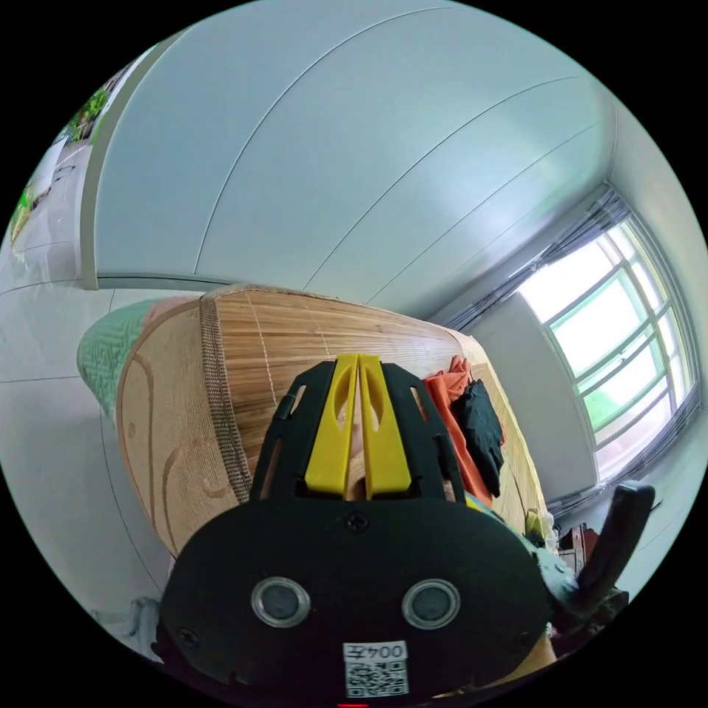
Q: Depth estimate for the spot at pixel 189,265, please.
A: 658 mm.
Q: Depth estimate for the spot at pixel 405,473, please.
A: 62 mm.
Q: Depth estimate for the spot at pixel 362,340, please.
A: 266 mm.
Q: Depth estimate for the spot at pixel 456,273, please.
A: 1600 mm.
